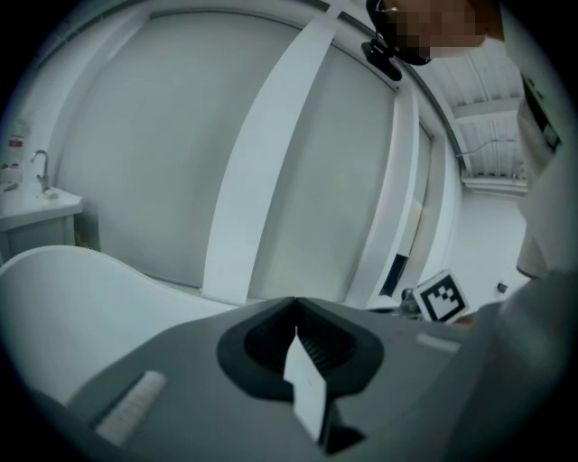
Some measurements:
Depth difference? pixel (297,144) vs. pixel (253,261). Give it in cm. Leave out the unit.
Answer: 12.0
